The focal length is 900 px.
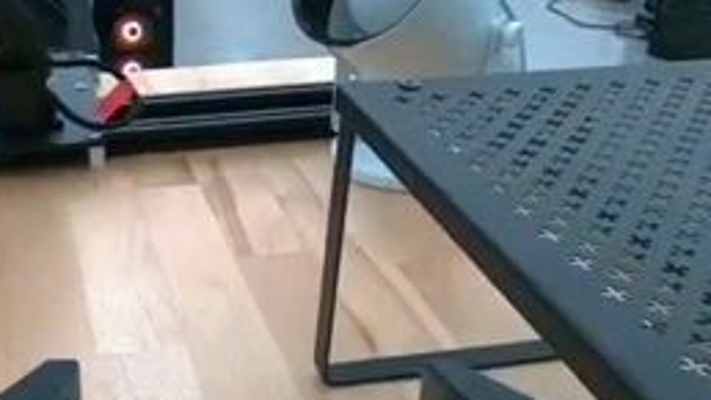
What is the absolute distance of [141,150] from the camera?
0.668m

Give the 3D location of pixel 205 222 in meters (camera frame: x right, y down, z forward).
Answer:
(-0.099, 0.014, 0.582)

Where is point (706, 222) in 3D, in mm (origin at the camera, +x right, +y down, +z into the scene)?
(102, 7, 290)

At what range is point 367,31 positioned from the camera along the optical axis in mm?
594

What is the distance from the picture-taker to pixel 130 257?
1.752 feet

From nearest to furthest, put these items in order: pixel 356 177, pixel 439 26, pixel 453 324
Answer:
pixel 453 324
pixel 439 26
pixel 356 177

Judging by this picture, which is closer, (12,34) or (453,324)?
(453,324)

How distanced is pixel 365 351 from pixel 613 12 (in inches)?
147.48

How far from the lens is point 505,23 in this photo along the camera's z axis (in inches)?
24.50

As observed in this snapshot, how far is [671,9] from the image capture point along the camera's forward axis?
352.8cm

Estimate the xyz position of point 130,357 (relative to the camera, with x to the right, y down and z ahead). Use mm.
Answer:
(-116, 81, 447)

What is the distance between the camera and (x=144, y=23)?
95.98 inches

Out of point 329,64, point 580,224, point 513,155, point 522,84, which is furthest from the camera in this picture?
point 329,64

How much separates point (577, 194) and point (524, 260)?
1.99 inches

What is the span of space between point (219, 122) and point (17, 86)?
155mm

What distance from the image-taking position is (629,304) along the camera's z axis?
0.798 feet

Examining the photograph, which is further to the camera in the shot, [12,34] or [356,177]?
[356,177]

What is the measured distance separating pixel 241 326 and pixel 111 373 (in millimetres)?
79

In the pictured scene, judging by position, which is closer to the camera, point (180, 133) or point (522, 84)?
point (522, 84)

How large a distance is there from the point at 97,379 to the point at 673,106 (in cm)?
28.1

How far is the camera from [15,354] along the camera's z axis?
43.6cm

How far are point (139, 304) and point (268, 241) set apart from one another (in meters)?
0.107

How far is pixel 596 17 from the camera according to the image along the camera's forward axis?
12.775 feet
